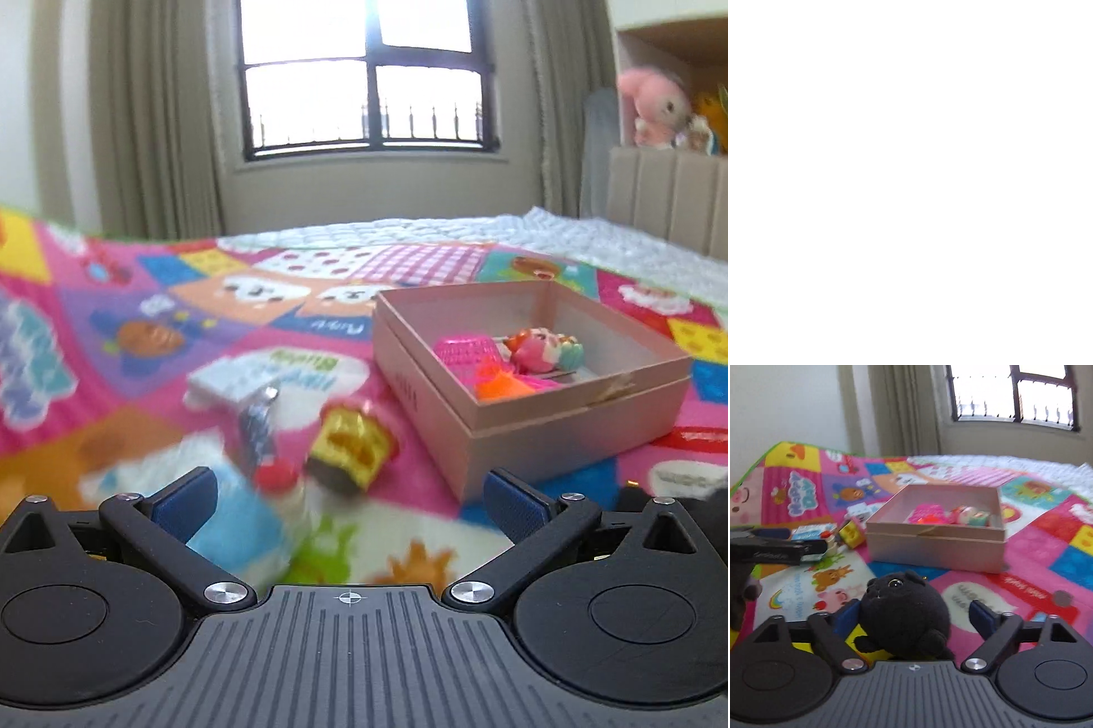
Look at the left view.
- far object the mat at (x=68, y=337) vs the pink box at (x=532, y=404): The mat.
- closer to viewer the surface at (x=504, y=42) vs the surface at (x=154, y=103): The surface at (x=154, y=103).
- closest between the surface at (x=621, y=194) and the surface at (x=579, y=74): The surface at (x=621, y=194).
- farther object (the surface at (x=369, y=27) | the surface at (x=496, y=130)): The surface at (x=496, y=130).
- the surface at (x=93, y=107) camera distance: 134 cm.
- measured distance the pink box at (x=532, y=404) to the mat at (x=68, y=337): 42 cm.
